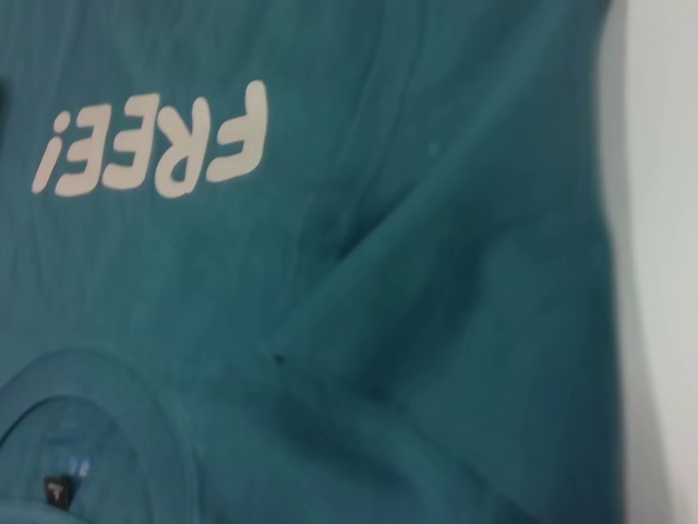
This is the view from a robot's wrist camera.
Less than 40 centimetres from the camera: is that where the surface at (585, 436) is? Yes
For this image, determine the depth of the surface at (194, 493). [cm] I'd estimate 27.4 centimetres.
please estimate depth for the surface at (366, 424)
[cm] About 24.2 centimetres.
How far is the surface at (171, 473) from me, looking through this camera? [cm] Roughly 28.4 centimetres from the viewpoint.
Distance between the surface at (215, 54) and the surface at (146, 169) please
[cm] Looks like 6.9 centimetres.
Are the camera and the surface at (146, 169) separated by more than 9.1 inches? Yes
